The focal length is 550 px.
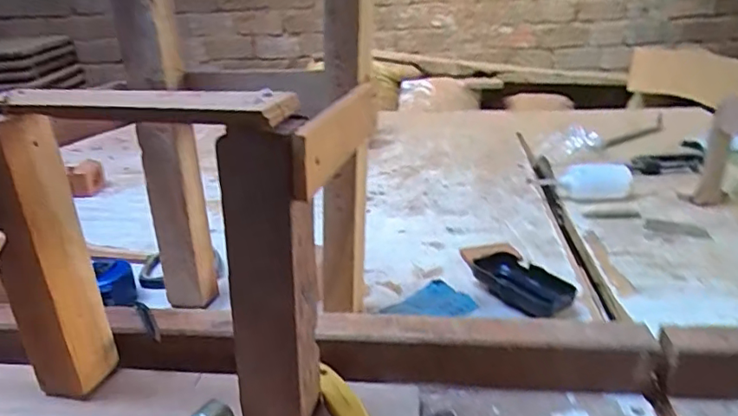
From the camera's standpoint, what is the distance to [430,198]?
0.826 metres

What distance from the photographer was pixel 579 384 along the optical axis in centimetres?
43.6

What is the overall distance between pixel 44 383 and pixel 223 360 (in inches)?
5.34

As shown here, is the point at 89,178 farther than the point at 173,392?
Yes

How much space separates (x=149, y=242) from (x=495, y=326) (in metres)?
0.507

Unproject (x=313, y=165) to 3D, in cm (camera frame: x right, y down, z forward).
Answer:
(-3.2, -2.4, 31.2)

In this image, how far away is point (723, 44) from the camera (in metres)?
2.189

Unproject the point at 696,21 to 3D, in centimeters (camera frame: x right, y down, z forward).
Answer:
(128.9, -73.4, 216.4)

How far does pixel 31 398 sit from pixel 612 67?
2296 millimetres

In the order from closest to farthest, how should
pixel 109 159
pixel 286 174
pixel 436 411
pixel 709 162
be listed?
1. pixel 286 174
2. pixel 436 411
3. pixel 709 162
4. pixel 109 159

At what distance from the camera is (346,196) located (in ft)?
1.583

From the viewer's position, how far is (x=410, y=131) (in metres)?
1.171

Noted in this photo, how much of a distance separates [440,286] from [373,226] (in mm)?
166

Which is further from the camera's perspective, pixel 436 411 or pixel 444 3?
pixel 444 3

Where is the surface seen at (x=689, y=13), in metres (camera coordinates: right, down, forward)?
(1.254, -0.760, 2.150)

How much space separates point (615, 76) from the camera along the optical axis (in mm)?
2244

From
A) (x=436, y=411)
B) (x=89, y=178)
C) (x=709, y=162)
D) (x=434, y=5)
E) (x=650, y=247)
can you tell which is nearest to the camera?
(x=436, y=411)

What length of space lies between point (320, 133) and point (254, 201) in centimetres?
6.0

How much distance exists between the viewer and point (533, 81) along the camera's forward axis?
219.1cm

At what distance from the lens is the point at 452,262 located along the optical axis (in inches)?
25.14

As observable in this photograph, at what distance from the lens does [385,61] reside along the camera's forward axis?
1.937m

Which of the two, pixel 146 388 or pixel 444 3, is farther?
pixel 444 3

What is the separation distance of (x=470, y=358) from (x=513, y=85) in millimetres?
1921
